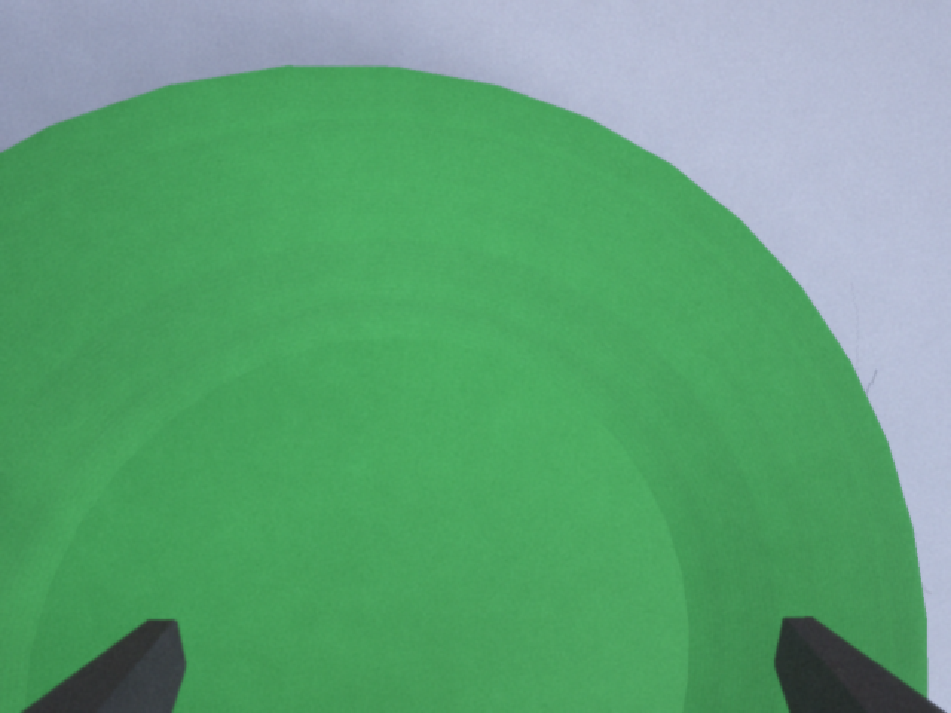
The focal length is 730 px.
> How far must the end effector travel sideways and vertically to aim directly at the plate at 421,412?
12 mm left and 17 mm up.
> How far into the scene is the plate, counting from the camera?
Roughly 157 mm from the viewpoint.
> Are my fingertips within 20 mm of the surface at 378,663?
No
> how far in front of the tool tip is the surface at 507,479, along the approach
Around 47 mm to go.
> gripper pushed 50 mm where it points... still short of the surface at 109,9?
Yes
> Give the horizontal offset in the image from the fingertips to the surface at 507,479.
For the surface at 507,479: 6 mm right.
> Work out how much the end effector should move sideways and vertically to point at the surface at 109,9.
75 mm left and 96 mm up should do it.
